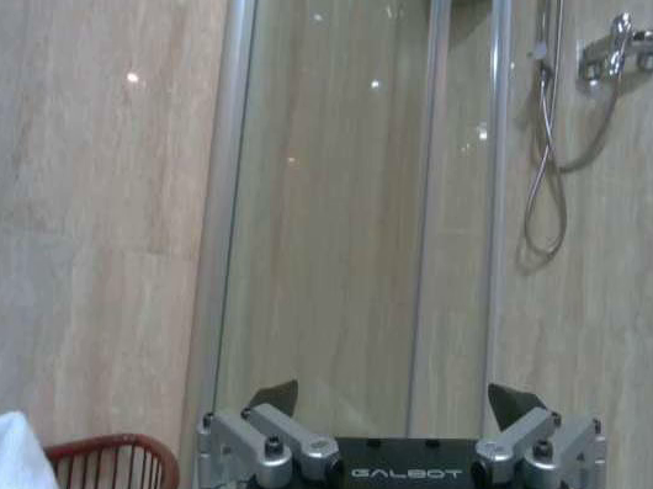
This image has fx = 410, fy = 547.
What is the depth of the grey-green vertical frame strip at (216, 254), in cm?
64.2
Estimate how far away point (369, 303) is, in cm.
106.2
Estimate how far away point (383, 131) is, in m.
1.081
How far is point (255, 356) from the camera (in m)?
0.706
